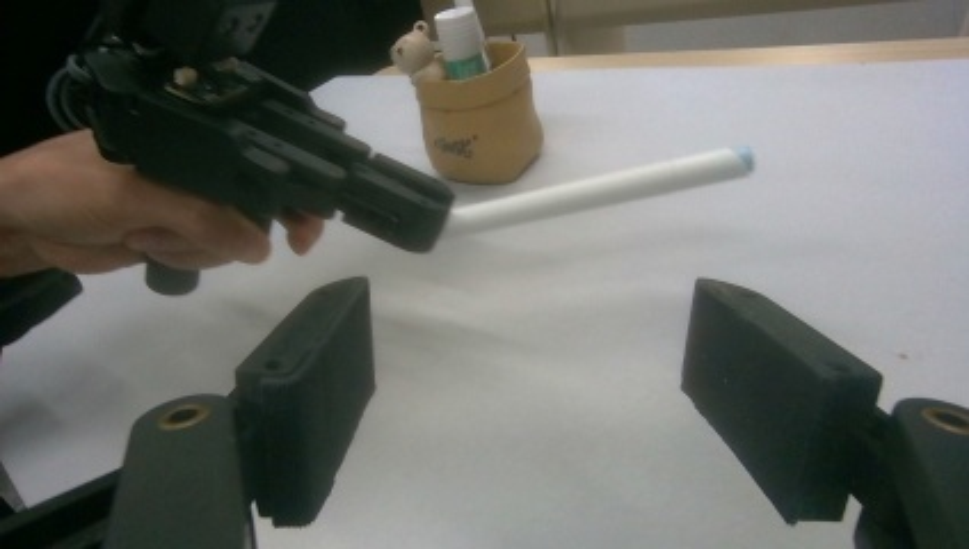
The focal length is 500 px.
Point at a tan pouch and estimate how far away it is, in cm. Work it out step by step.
Position in the image: (478, 117)
Endpoints: (424, 128), (533, 105)
Apparent size = √((533 - 424)² + (128 - 105)²) = 111 px
Physical size ≈ 7.6 cm
Depth = focal length · physical size / apparent size = 500 · 7.6 / 111 = 34.2 cm
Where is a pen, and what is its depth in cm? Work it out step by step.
Position in the image: (714, 165)
Endpoints: (446, 224), (752, 158)
Apparent size = √((752 - 446)² + (224 - 158)²) = 313 px
Physical size ≈ 12.3 cm
Depth = focal length · physical size / apparent size = 500 · 12.3 / 313 = 19.6 cm
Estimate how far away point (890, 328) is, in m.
0.192
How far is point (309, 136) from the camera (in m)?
0.218
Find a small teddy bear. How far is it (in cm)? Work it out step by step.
Position in the image: (414, 60)
Endpoints: (393, 63), (432, 49)
Apparent size = √((432 - 393)² + (63 - 49)²) = 41 px
Physical size ≈ 2.6 cm
Depth = focal length · physical size / apparent size = 500 · 2.6 / 41 = 31.7 cm
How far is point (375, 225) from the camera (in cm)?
20.4
